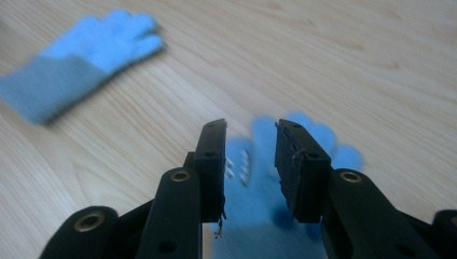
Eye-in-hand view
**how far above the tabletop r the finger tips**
~5.2 cm

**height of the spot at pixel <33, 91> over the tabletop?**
~1.7 cm

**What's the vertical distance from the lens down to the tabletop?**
~15.6 cm

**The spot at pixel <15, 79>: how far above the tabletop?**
~1.8 cm

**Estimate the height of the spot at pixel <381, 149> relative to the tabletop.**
~0.0 cm

